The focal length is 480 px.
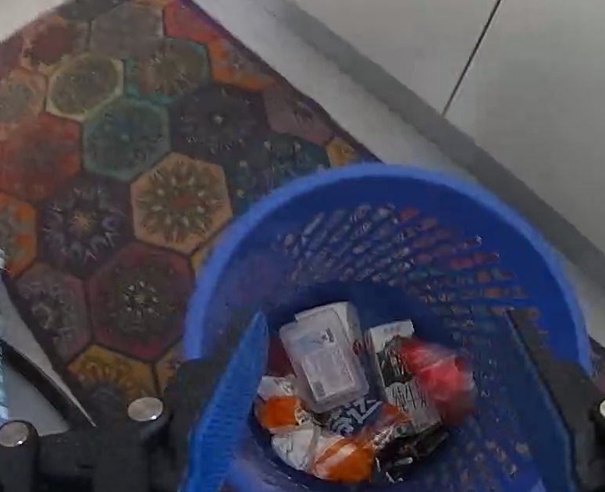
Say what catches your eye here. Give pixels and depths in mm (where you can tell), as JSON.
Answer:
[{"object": "red packet", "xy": [435, 369], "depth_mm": 435}, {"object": "orange-and-white wrapper", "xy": [322, 448], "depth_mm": 411}, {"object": "blue perforated waste basket", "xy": [389, 209], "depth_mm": 359}, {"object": "clear plastic box", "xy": [322, 354]}, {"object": "hexagon-patterned rug", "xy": [123, 131], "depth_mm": 605}]

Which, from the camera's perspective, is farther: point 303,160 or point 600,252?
point 303,160

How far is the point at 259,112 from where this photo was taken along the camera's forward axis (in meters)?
0.635

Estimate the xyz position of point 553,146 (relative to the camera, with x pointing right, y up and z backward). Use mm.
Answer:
(258, 99, -440)

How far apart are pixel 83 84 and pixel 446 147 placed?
0.529m

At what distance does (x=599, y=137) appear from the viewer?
1.269ft

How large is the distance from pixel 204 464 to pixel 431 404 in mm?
400

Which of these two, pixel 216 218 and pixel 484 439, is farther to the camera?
pixel 216 218

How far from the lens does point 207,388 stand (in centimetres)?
9.2

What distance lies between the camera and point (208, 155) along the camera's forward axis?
0.603 metres

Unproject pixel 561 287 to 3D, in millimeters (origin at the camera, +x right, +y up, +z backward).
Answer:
(177, -33, -298)

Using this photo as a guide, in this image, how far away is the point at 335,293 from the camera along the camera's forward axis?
46.6 centimetres

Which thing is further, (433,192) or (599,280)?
(599,280)

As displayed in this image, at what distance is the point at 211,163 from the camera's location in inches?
23.60

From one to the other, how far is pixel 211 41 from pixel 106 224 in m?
0.324

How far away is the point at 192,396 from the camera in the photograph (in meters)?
0.090

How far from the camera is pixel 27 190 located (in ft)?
1.837

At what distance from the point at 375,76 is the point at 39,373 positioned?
21.84 inches
